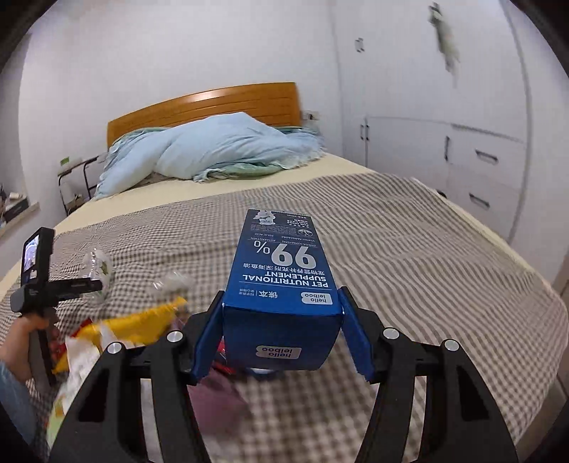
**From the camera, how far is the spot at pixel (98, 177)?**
141.4 cm.

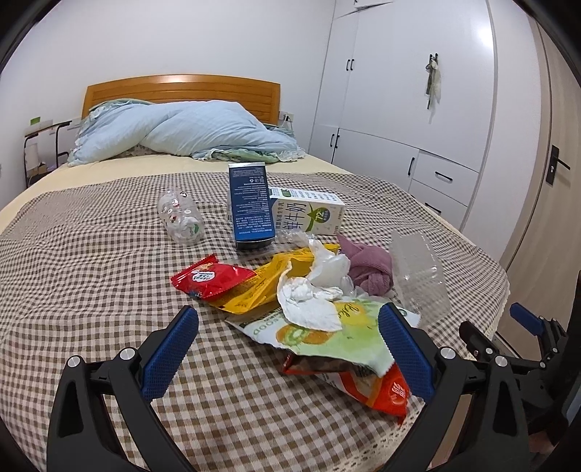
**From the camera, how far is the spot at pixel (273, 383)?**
17.2 cm.

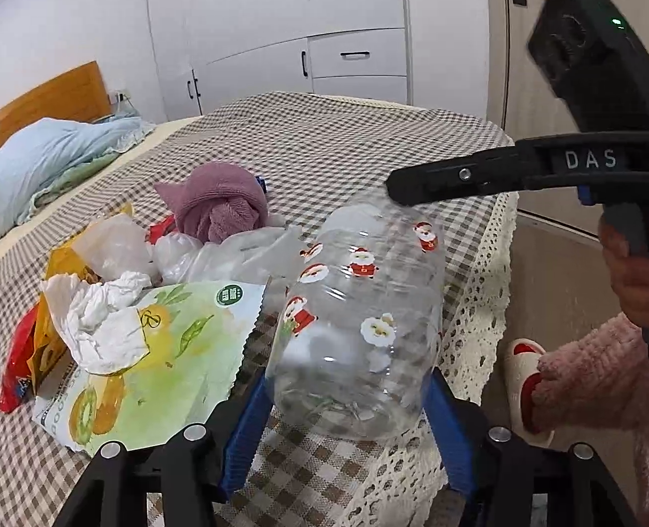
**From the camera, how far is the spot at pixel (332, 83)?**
115.6 cm.

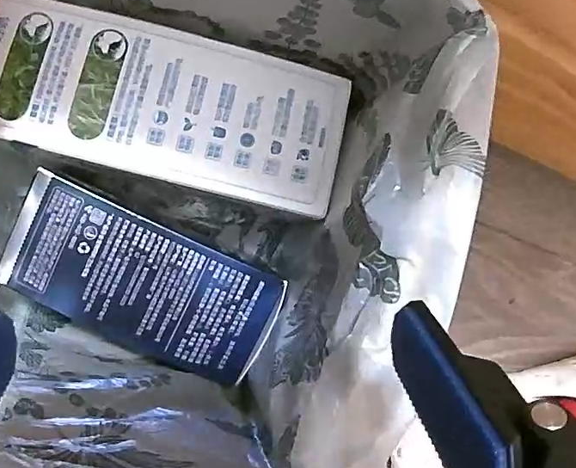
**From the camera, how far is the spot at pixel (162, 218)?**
24.6 cm.

